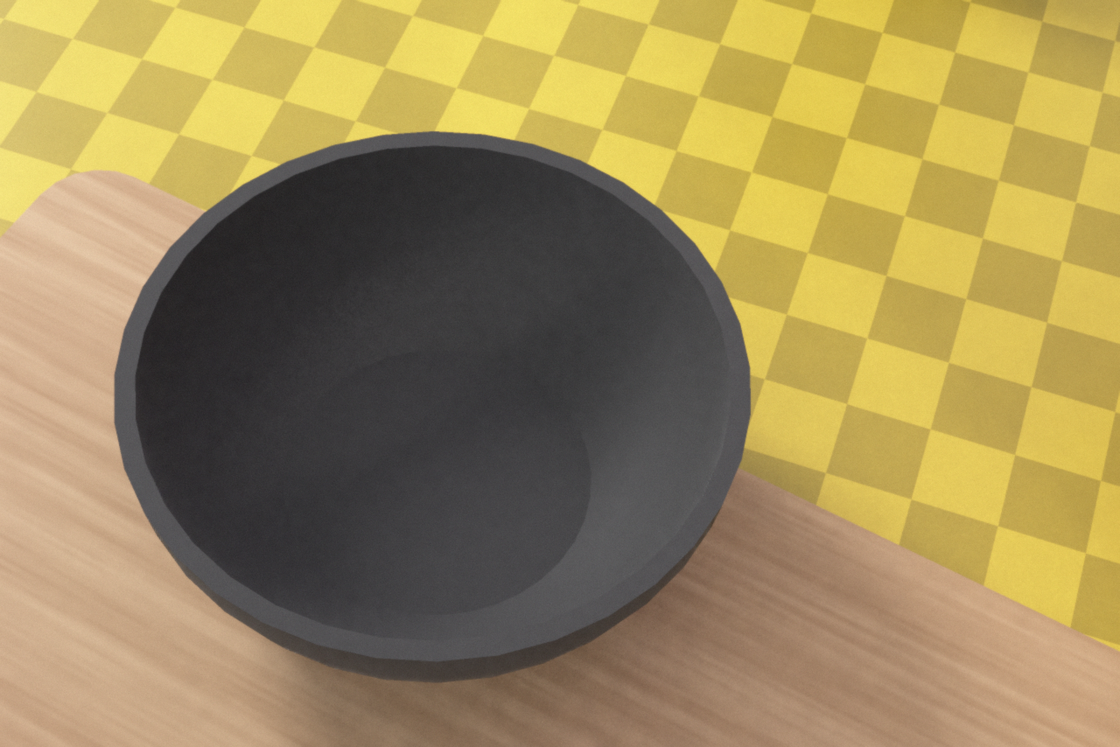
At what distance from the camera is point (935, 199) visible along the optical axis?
33.9 cm

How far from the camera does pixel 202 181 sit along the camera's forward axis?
0.33 metres

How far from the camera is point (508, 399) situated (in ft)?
1.00

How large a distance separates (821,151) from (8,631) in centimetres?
16.5

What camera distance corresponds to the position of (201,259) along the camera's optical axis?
0.29 metres

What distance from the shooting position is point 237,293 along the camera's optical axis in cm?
29.6

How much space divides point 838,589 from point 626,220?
6.6 centimetres

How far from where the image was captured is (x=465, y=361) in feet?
1.01

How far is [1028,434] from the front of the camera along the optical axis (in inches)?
12.26

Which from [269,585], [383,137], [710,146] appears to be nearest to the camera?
[269,585]

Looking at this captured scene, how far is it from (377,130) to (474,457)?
0.07 metres

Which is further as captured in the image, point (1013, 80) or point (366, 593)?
point (1013, 80)

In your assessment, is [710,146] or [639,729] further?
[710,146]

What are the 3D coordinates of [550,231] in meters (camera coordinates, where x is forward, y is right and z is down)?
(0.303, -0.001, -0.023)

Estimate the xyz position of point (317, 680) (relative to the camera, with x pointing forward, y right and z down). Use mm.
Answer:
(281, -36, 46)

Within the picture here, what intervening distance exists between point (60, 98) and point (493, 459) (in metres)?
0.11

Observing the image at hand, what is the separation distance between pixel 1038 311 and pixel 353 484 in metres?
0.12

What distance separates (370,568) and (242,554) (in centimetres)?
2.0

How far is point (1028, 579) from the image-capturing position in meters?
0.30

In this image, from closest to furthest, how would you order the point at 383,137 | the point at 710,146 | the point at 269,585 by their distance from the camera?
the point at 269,585 → the point at 383,137 → the point at 710,146

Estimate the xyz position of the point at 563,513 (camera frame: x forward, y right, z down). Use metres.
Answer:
(0.294, 0.001, 0.022)

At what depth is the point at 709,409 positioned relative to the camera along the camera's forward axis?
0.927ft
